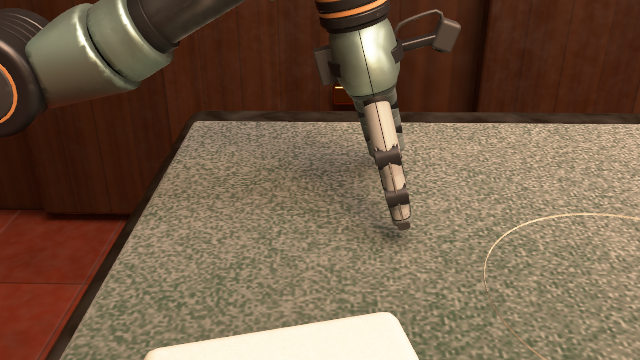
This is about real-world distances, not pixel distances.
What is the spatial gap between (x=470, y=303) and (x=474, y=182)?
0.652 feet

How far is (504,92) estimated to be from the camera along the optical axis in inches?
73.36

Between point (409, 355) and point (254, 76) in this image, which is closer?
point (409, 355)

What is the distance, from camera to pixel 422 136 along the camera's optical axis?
2.388ft

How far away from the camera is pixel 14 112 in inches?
19.97

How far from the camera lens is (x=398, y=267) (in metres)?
0.49

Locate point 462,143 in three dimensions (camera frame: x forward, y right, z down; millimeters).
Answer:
(709, 166, -43)

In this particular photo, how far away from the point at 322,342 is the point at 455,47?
5.391ft

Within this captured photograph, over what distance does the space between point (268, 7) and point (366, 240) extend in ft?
4.50

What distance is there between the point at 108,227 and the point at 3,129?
5.578ft

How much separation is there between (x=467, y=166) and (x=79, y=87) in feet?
1.29

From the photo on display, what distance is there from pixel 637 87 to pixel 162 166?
5.373 ft

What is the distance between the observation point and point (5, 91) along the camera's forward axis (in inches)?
19.53

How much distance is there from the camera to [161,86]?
1.89 metres

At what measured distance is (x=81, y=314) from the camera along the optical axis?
1.545 ft

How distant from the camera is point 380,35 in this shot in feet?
1.61

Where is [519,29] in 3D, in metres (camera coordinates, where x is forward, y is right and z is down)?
(1.774, 0.583, -0.440)

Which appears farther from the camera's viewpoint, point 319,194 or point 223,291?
point 319,194

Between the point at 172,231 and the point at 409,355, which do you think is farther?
the point at 172,231

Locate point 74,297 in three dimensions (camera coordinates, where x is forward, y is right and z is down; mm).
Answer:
(1788, -723, 346)

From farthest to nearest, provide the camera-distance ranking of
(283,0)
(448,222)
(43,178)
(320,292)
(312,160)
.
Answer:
1. (43,178)
2. (283,0)
3. (312,160)
4. (448,222)
5. (320,292)

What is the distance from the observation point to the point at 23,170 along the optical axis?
2150 millimetres

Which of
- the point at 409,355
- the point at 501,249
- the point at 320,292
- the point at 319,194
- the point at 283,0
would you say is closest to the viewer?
the point at 409,355
